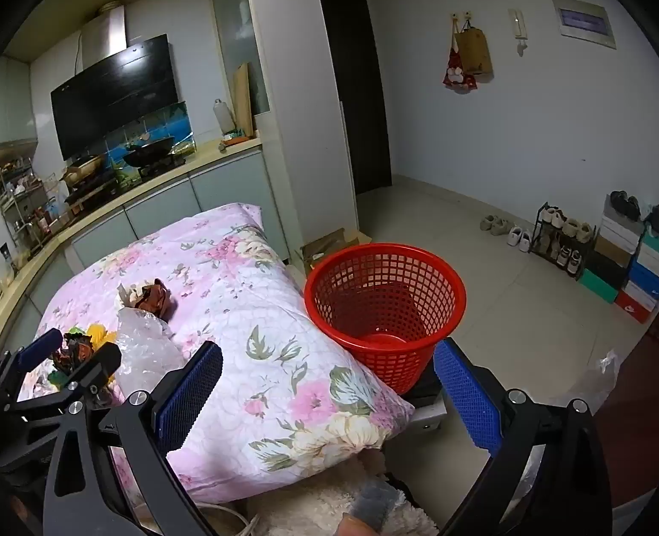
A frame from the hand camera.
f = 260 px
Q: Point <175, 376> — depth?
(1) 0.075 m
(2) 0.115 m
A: 1
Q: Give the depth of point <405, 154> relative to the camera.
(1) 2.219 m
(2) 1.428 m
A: 1
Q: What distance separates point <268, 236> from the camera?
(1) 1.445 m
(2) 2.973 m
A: 1
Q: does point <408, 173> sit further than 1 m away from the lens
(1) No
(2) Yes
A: 2
